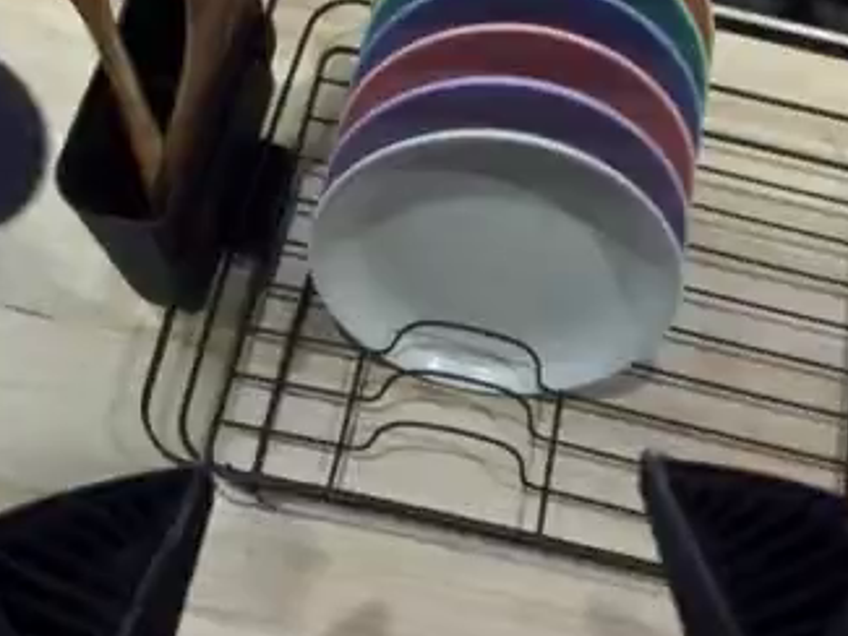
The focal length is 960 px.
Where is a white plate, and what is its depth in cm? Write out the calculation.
Position in the image: (486, 230)
Edges: (313, 228), (676, 289)
Size in pixels = √((676 − 313)² + (289 − 228)²) = 368 px
True size ≈ 17.1 cm
Distance from the camera = focal length × true size / size in pixels = 960 × 17.1 / 368 = 44.6 cm
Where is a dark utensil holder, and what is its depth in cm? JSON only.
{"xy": [160, 241], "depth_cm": 41.5}
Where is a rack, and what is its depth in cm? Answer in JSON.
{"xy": [838, 379], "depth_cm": 54.9}
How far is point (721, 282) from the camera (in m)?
0.563
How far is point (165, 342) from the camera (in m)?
0.522
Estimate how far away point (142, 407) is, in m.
0.506
